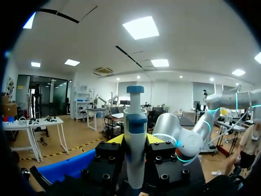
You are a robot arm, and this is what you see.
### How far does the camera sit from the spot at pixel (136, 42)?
Roughly 5.9 feet

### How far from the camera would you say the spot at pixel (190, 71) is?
Roughly 9.7 feet

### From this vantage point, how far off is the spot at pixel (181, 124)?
Roughly 5.1 feet

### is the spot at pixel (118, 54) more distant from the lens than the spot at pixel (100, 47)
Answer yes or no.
Yes

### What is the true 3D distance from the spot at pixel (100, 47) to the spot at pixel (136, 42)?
Roughly 3.3 feet

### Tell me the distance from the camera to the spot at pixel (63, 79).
Roughly 13.6 feet

